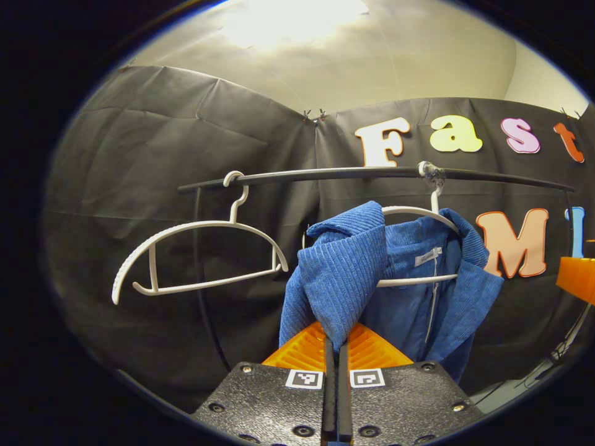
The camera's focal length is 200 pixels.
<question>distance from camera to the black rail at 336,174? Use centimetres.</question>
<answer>25.8 cm</answer>
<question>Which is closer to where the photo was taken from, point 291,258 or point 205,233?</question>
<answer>point 205,233</answer>
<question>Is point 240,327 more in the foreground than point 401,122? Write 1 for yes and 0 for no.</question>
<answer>1</answer>
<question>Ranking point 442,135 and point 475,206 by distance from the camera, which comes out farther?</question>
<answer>point 442,135</answer>
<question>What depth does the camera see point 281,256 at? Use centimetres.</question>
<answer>47.0 cm</answer>
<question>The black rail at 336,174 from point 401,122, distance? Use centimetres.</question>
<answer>76.0 cm</answer>
